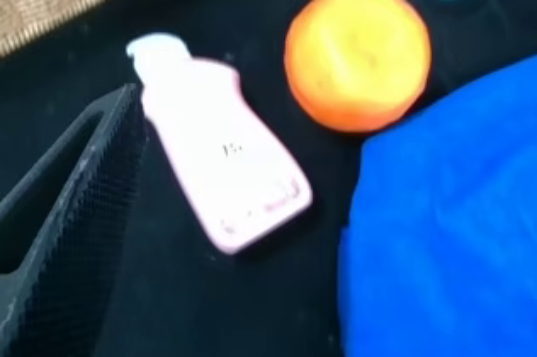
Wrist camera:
**Question:** Depth of the towel from the viewer?
1: 25.0cm
2: 11.9cm
**Answer:** 1

**Question:** What's the overall length of the pink bottle?
1: 11.5cm
2: 4.3cm
3: 7.0cm
4: 19.0cm
**Answer:** 1

**Question:** In the real world, how wide is the pink bottle?
1: 4.4cm
2: 2.9cm
**Answer:** 1

**Question:** Determine the distance from the towel @ 480,300 to the pink bottle @ 242,181.
1: 1.9cm
2: 12.2cm
3: 6.6cm
4: 3.6cm
**Answer:** 2

